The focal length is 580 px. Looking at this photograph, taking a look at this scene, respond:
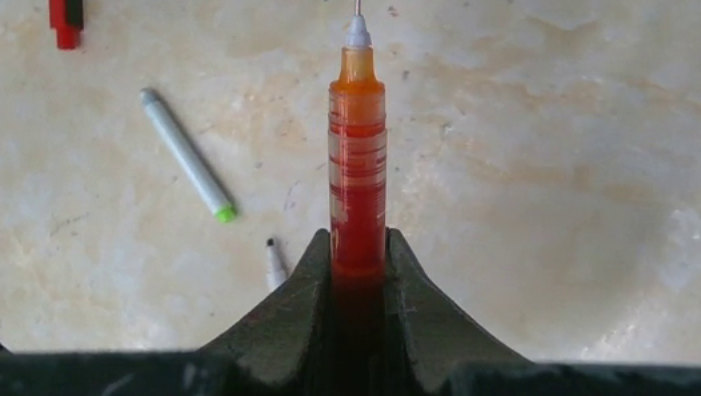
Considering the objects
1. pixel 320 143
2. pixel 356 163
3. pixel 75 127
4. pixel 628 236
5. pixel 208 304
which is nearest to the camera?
pixel 356 163

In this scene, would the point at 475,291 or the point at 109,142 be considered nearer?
the point at 475,291

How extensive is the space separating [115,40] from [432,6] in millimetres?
174

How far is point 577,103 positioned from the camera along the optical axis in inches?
8.73

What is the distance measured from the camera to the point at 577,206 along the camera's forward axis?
0.226 m

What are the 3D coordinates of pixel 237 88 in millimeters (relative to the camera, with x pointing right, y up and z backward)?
(-54, 53, -281)

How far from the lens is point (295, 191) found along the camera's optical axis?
0.275 m

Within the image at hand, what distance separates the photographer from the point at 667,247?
0.215 meters

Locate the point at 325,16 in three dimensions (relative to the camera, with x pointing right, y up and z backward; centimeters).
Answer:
(-1.1, 8.3, -25.9)

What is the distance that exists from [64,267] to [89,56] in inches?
4.72

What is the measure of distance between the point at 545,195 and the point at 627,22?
0.243ft

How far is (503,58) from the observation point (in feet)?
0.757

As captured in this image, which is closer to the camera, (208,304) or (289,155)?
(289,155)

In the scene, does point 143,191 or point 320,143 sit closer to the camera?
point 320,143

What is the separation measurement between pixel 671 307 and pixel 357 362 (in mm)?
162

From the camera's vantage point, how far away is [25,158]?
0.341 m

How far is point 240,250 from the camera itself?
0.951 ft

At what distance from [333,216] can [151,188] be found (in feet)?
0.755

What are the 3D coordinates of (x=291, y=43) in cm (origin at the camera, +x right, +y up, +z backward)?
(-2.7, 7.2, -26.7)

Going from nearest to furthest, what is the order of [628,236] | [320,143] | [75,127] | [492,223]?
[628,236], [492,223], [320,143], [75,127]

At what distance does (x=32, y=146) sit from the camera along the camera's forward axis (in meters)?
0.338

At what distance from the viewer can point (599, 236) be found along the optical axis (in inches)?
8.82

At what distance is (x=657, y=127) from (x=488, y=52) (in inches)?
2.82
